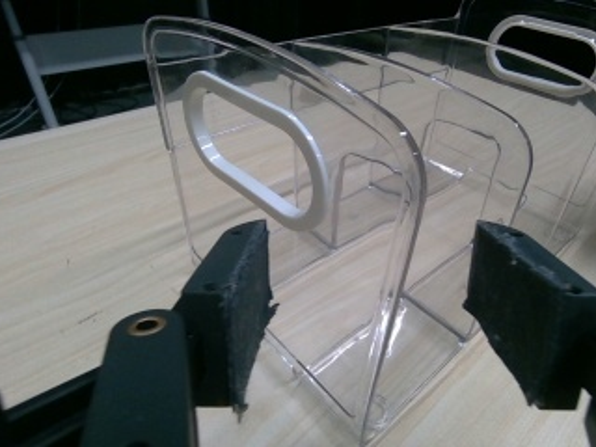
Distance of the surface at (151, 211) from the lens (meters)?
0.309 m
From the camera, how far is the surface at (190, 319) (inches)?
2.9 in
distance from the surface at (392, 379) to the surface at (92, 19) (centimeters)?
215.8 cm
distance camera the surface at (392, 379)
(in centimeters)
19.9 cm
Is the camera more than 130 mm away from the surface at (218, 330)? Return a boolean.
false
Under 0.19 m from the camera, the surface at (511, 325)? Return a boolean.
true
